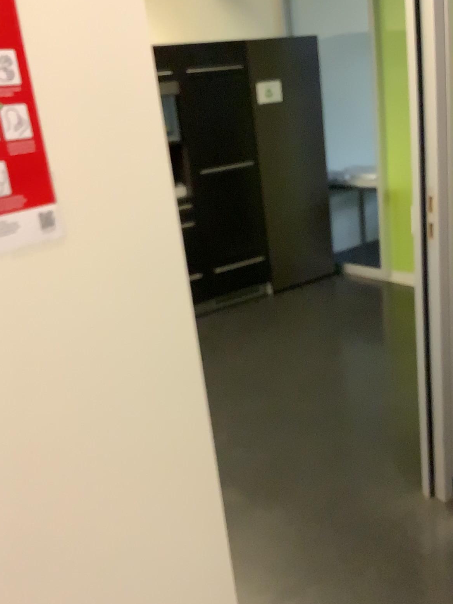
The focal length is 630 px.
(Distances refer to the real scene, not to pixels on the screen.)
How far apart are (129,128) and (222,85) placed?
11.3 ft

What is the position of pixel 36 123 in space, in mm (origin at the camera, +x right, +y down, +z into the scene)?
(-320, -301, 1078)

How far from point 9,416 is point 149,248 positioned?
434 mm

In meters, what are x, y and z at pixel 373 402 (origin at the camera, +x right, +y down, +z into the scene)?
(0.72, 0.49, 3.06)

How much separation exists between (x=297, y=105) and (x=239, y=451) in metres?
3.03

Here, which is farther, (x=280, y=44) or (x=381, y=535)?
(x=280, y=44)

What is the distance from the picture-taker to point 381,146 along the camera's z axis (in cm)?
476

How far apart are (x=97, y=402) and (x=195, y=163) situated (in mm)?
3401

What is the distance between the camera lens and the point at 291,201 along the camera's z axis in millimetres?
4967

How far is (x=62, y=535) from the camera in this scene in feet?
3.92

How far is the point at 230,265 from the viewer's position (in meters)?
4.77

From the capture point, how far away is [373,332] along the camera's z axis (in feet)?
13.1

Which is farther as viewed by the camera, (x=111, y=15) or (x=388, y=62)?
(x=388, y=62)

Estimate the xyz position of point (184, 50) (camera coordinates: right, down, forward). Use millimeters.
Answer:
(-286, -1713, 4344)

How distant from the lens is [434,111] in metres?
1.86

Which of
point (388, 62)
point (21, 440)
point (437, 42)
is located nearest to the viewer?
point (21, 440)

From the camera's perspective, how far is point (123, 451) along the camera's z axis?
1305 millimetres

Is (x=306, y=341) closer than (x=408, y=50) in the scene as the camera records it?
No

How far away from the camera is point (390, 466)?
2.50m

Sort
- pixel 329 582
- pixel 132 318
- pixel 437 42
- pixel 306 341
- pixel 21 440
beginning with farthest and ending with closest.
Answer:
pixel 306 341 → pixel 329 582 → pixel 437 42 → pixel 132 318 → pixel 21 440

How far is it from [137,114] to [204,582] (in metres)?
1.12

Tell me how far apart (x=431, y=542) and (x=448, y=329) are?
0.70 metres

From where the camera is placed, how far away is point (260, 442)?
9.24 ft
